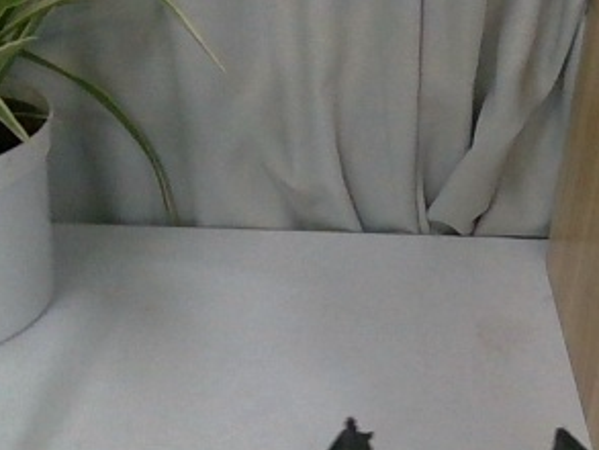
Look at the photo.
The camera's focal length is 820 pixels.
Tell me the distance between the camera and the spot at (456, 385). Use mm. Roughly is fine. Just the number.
503
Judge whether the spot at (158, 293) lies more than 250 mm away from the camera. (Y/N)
Y
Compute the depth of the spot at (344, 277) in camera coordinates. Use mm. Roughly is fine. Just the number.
610
